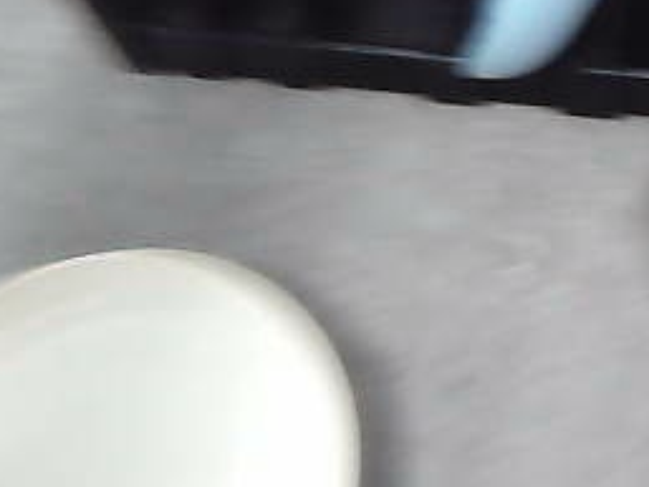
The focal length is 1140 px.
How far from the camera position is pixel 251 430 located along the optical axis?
405 mm

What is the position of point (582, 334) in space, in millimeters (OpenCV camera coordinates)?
(88, 31, 382)

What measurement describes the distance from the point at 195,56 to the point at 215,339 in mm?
131

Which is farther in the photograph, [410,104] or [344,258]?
[410,104]

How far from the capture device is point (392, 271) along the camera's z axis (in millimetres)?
422

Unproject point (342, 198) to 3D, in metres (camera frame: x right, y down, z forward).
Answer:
(0.007, -0.018, 0.447)

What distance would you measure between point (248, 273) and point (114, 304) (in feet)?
0.18

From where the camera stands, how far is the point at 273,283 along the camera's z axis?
437 mm

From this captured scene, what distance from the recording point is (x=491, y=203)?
42.3cm

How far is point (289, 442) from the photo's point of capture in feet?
1.30

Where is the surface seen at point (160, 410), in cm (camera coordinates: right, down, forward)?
(-5.9, 6.1, 42.3)

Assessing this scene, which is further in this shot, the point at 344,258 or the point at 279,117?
the point at 279,117

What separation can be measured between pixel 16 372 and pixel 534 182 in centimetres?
21.0

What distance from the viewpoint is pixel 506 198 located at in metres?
0.42

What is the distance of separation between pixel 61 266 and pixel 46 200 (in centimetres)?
4.9

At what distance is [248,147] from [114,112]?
2.75 inches

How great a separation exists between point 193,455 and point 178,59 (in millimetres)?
179

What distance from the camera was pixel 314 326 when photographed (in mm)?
420

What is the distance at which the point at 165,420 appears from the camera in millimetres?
421

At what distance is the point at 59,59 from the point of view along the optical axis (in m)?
0.54
